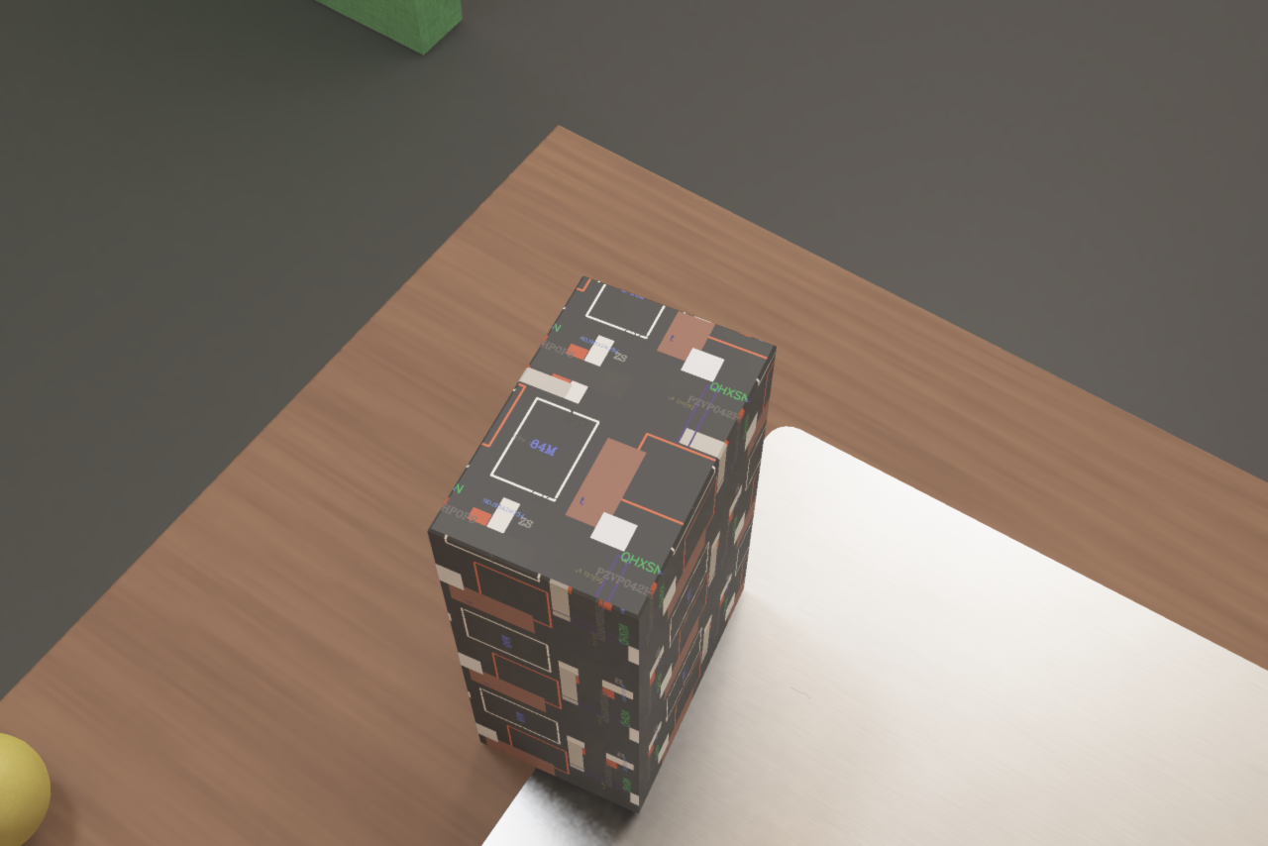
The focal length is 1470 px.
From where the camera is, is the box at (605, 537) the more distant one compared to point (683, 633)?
No.

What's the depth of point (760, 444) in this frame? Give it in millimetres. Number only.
472

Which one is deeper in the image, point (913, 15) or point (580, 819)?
point (913, 15)

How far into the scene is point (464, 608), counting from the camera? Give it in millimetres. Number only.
434

